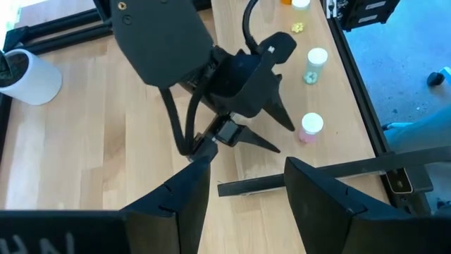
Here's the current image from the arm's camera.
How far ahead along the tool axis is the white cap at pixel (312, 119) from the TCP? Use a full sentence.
The approach depth from the fingertips to the white cap at pixel (312, 119) is about 181 millimetres.
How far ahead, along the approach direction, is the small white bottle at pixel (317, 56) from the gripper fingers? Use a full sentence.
The forward offset of the small white bottle at pixel (317, 56) from the gripper's fingertips along the approach axis is 233 millimetres.
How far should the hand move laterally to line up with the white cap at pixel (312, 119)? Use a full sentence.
The side offset from the fingertips to the white cap at pixel (312, 119) works out to 97 millimetres right.
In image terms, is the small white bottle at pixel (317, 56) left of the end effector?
No
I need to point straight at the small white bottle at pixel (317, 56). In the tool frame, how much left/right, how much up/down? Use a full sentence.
Aligning the claw with the small white bottle at pixel (317, 56) in the gripper's own frame takes 113 millimetres right and 44 millimetres up.
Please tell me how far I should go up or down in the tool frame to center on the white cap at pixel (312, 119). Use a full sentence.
The gripper's vertical error to the white cap at pixel (312, 119), expressed in its own frame, is 32 millimetres down.
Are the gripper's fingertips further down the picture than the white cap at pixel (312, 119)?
Yes.
